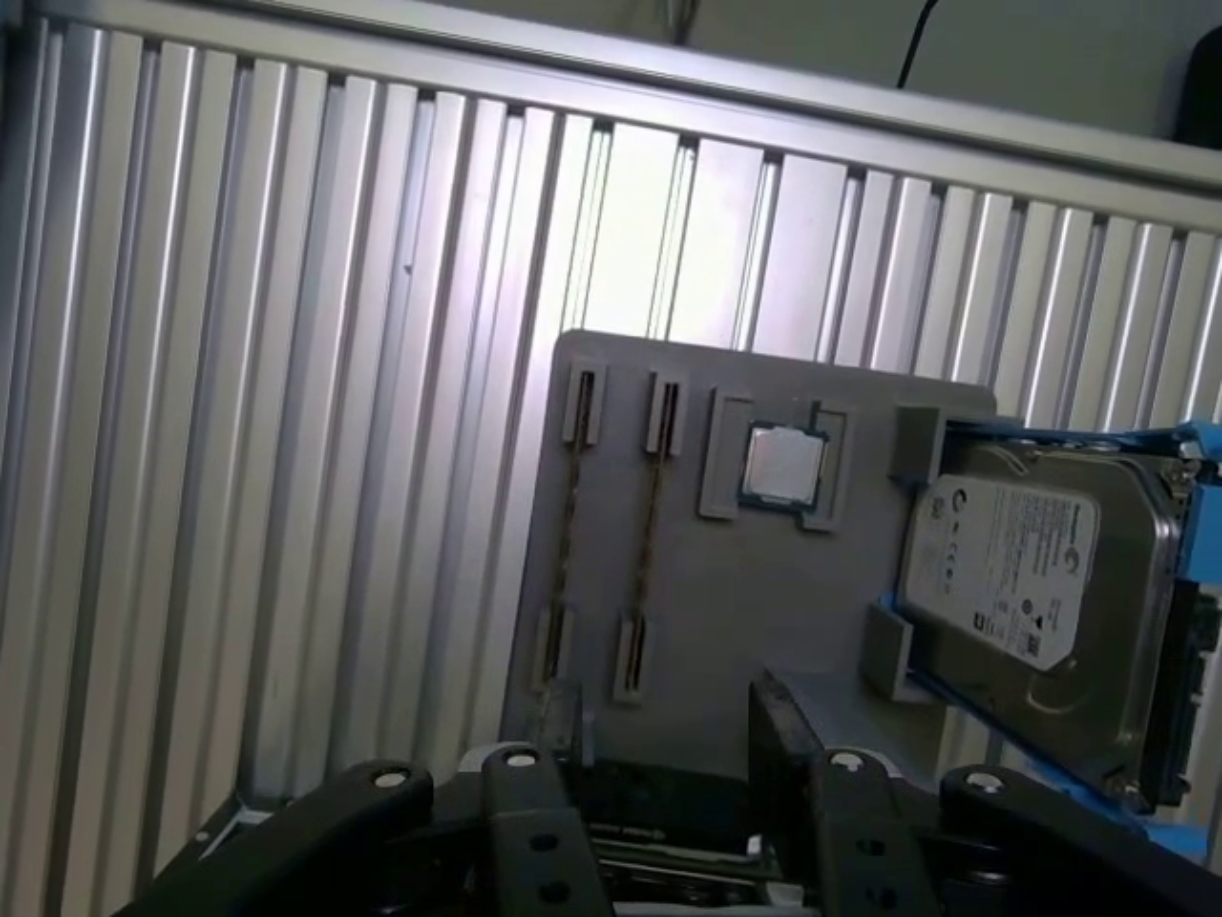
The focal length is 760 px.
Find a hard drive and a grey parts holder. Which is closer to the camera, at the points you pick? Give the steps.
Hard drive: at (1062, 629), depth ≈ 23.8 cm
Grey parts holder: at (680, 591), depth ≈ 34.6 cm
Depths: 23.8 < 34.6
Closer: hard drive
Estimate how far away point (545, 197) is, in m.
0.338
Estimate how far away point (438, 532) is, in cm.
34.7
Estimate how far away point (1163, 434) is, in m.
0.209
